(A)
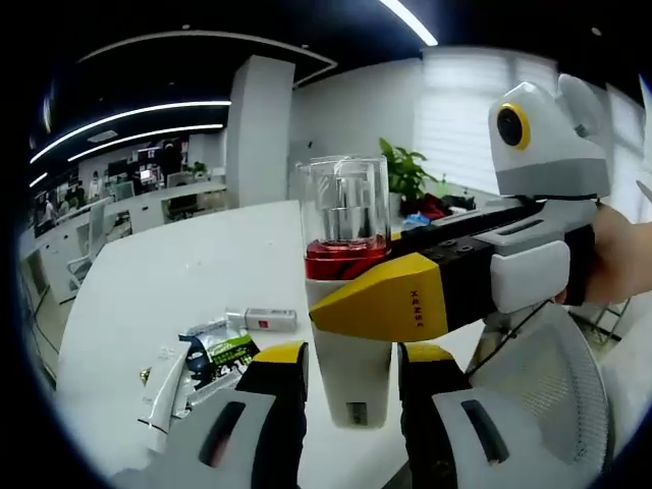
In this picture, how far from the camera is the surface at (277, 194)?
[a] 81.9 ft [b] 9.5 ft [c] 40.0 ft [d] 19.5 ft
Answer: [b] 9.5 ft
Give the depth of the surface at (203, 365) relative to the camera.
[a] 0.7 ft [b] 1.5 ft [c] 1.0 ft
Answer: [a] 0.7 ft
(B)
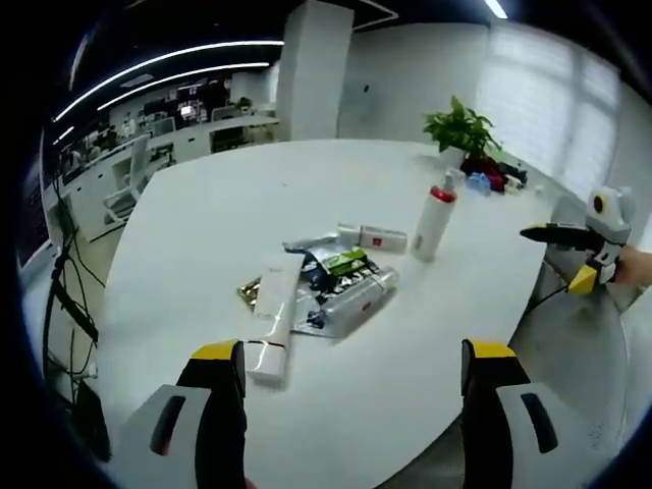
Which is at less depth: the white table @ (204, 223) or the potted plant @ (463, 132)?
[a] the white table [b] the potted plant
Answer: [a] the white table
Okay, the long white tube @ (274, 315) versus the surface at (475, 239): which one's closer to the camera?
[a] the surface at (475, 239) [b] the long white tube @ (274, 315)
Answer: [b] the long white tube @ (274, 315)
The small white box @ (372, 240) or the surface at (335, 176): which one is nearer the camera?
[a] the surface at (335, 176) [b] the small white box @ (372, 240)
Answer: [b] the small white box @ (372, 240)
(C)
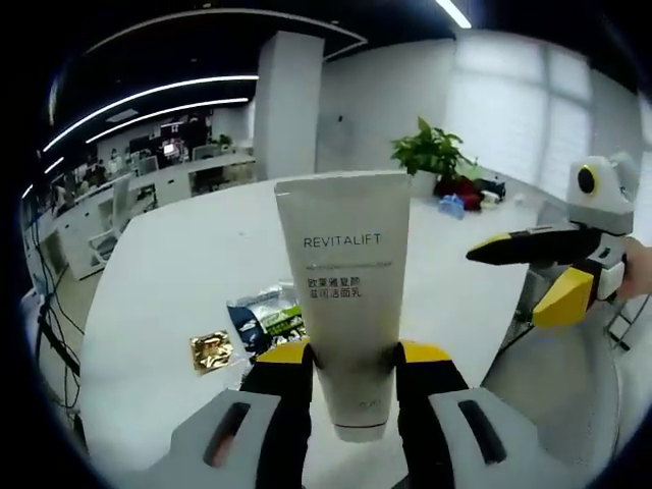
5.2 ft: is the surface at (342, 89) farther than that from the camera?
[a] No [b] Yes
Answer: [b] Yes
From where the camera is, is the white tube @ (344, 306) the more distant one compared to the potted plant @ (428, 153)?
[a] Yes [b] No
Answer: [b] No
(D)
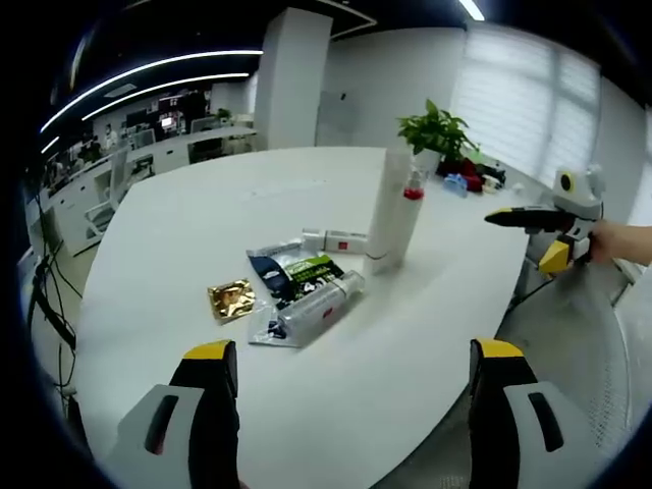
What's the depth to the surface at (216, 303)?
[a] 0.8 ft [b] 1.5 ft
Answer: [a] 0.8 ft
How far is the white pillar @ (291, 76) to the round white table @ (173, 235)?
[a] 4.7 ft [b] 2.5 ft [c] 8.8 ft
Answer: [c] 8.8 ft
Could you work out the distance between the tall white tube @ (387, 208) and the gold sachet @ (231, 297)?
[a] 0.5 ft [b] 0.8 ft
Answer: [b] 0.8 ft
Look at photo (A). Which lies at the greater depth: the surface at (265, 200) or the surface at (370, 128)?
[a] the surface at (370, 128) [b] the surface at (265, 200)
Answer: [b] the surface at (265, 200)
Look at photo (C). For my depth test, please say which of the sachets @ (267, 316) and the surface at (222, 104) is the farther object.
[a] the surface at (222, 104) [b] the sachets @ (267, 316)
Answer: [a] the surface at (222, 104)
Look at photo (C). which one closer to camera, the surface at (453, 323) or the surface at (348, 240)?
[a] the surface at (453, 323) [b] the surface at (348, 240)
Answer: [b] the surface at (348, 240)
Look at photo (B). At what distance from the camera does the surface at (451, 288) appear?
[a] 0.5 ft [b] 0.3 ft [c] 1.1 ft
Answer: [c] 1.1 ft
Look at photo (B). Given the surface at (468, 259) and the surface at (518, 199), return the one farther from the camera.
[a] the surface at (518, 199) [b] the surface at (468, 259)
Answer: [a] the surface at (518, 199)
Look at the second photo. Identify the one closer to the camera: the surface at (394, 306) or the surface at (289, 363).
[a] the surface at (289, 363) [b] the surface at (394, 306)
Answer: [a] the surface at (289, 363)
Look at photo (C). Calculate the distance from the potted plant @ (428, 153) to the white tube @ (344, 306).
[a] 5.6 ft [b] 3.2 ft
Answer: [b] 3.2 ft
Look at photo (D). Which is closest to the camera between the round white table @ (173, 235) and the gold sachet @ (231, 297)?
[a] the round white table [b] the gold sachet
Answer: [b] the gold sachet
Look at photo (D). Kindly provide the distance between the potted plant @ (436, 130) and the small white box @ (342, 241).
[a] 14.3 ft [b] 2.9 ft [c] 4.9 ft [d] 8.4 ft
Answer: [b] 2.9 ft
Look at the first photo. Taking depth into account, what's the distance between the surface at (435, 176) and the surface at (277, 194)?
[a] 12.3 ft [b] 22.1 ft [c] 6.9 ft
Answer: [c] 6.9 ft
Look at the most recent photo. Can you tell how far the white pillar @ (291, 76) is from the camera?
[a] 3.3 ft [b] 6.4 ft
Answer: [b] 6.4 ft
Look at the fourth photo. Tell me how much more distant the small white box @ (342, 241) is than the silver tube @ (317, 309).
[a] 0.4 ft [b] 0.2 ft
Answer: [a] 0.4 ft
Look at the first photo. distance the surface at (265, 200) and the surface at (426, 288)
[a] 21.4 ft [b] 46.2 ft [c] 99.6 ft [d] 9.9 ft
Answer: [d] 9.9 ft
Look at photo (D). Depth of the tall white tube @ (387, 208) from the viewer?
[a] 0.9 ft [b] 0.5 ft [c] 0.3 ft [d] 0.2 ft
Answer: [a] 0.9 ft
